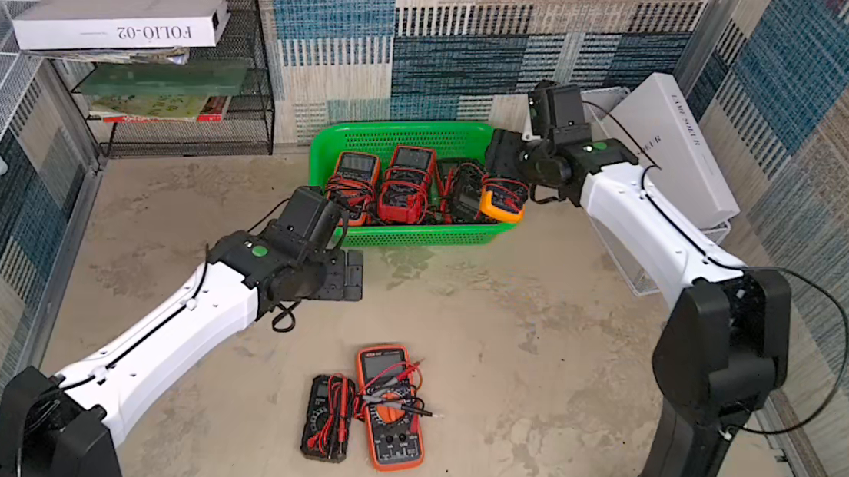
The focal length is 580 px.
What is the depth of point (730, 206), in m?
0.865
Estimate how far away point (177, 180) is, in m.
1.183
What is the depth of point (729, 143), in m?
1.021
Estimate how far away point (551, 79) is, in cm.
116.1
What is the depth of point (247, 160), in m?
1.218
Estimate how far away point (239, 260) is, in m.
0.576
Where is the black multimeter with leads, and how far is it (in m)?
(333, 399), 0.855 m
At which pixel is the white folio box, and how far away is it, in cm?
(203, 14), 80.9 cm
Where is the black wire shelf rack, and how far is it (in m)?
(218, 101), 1.061 m
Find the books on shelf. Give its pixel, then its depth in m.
(114, 91), 0.942 m
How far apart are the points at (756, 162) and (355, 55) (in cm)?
70.6
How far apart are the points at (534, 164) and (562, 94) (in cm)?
10.4
